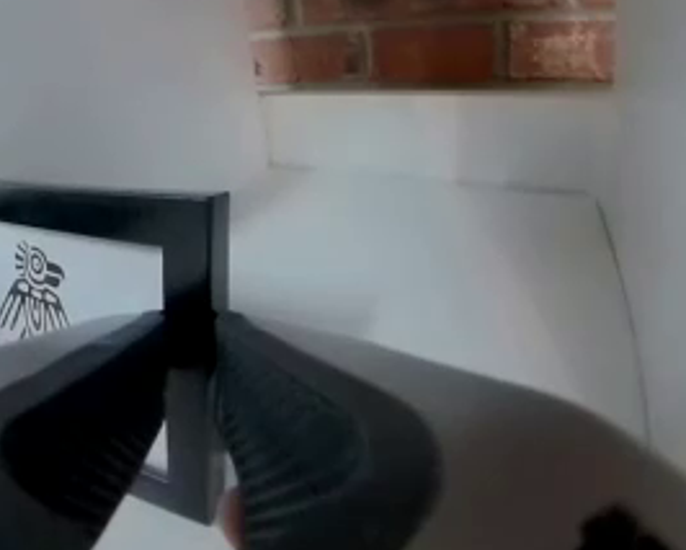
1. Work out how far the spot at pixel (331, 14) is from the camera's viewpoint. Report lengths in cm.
Looks like 31.5 cm.
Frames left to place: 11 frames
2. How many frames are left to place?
There are 11 frames left to place.
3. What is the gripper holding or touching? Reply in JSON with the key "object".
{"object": "black picture frame"}
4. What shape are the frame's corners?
The frame's corners are square.
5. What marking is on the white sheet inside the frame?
A black bird-like line drawing
